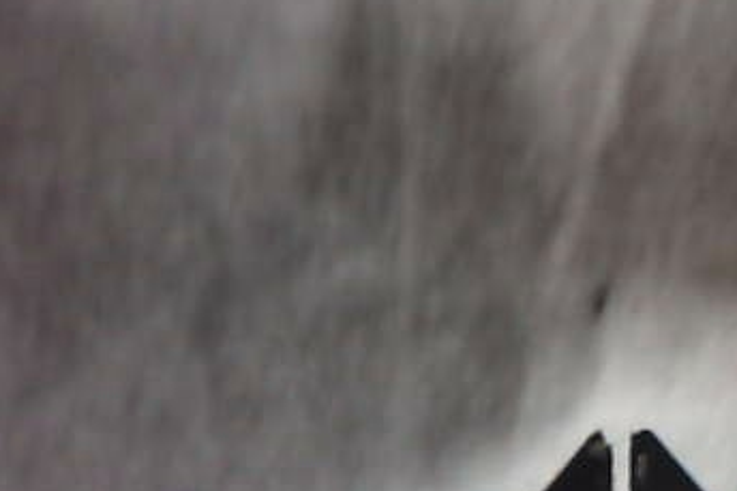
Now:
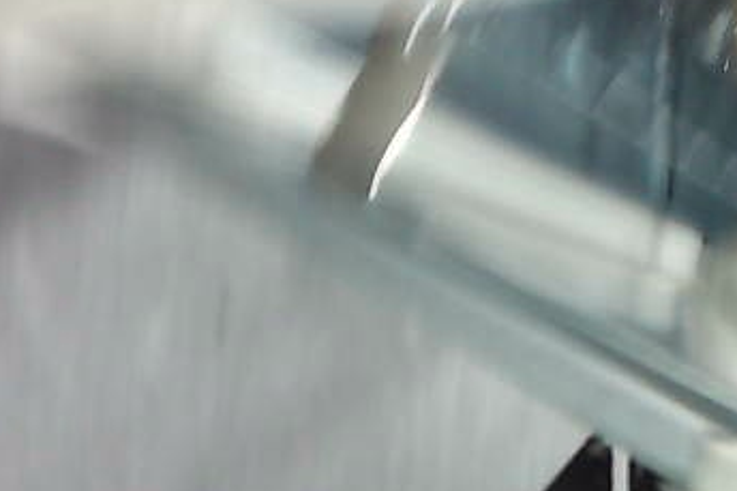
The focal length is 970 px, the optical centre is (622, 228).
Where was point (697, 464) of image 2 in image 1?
moved
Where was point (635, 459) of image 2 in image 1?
on the gripper
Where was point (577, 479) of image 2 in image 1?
on the gripper
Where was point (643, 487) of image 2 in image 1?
on the gripper
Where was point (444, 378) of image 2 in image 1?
out of view
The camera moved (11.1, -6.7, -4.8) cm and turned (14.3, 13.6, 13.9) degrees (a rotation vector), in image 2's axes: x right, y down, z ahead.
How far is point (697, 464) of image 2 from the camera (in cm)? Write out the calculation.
In image 1: it moved, so can't triangulate
Depth: about 9.8 cm
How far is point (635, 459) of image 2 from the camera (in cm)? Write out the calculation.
In image 1: it moves with the camera, so can't triangulate
Depth: about 10.5 cm
